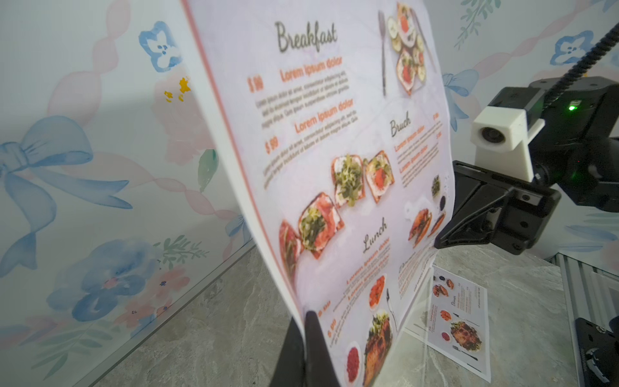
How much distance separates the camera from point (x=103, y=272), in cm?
37.2cm, roughly.
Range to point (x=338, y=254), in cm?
Its depth is about 10.7cm.
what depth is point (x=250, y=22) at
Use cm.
Roughly 6.6cm from the viewpoint.
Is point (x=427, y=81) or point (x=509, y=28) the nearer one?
Point (x=427, y=81) is closest.
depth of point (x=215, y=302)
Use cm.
About 50.8cm.
